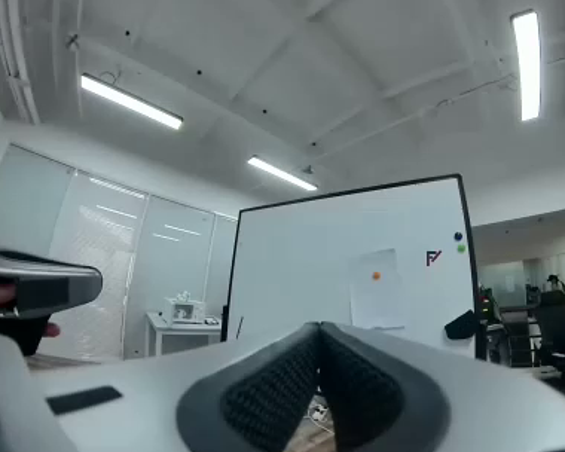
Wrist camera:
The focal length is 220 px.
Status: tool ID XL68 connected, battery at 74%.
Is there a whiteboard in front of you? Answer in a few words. Yes, there is one.
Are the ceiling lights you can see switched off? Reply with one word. No
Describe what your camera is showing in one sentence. Past the dark gripper fingers, I see a black-framed whiteboard with a sheet of paper on it, standing in a bright room with glass panels and long ceiling lights.
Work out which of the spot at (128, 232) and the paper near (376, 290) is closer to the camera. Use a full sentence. Depth-wise, of the spot at (128, 232) and the paper near (376, 290), the nearer is the paper near (376, 290).
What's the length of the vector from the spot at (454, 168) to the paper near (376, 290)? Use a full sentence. Measured point to point, the spot at (454, 168) and the paper near (376, 290) are 3.70 metres apart.
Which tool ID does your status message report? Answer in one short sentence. The reported tool ID is XL68.
